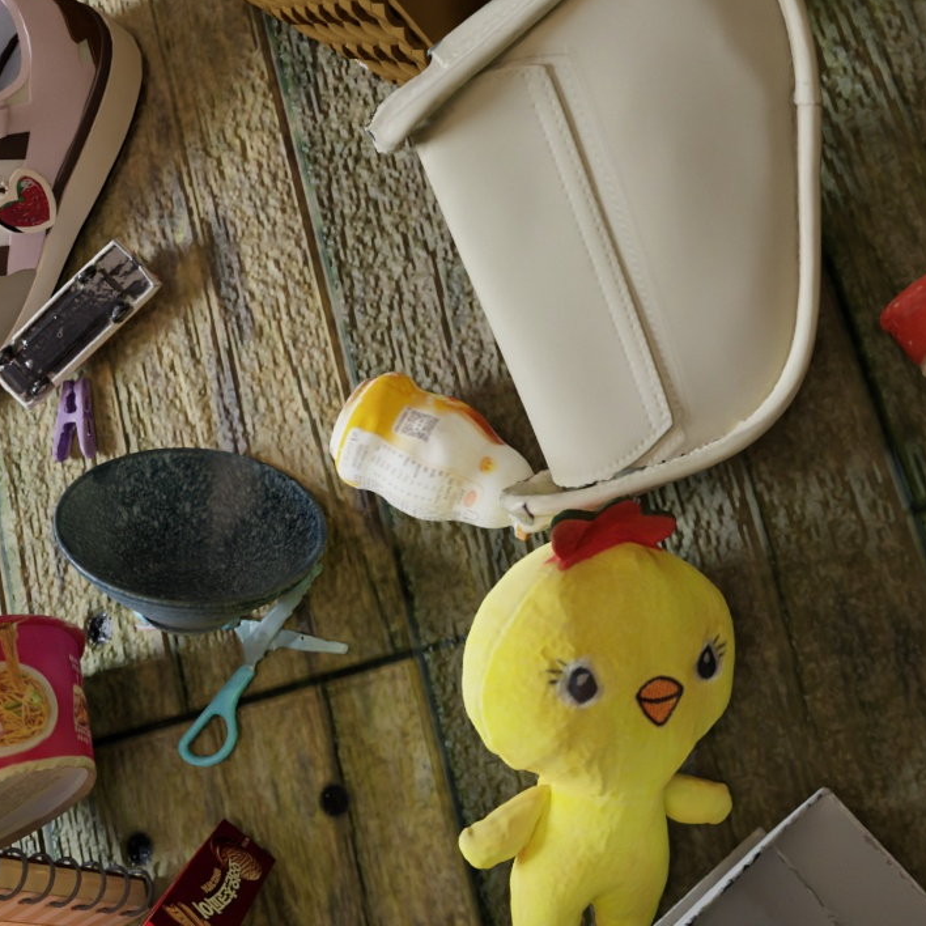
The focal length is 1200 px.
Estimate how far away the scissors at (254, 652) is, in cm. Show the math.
Edge pixels: (320, 565), (186, 762)
True size across the line of sight ≈ 13.0 cm
Size in the image = sqrt((320 - 186)^2 + (762 - 565)^2) = 238 px
Depth = focal length * true size / size in the image = 1200 * 13.0 / 238 = 65.5 cm
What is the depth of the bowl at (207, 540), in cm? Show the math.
Edge pixels: (55, 540), (326, 540)
True size across the line of sight ≈ 14.1 cm
Size in the image = 326 - 55 = 271 px
Depth = focal length * true size / size in the image = 1200 * 14.1 / 271 = 62.4 cm
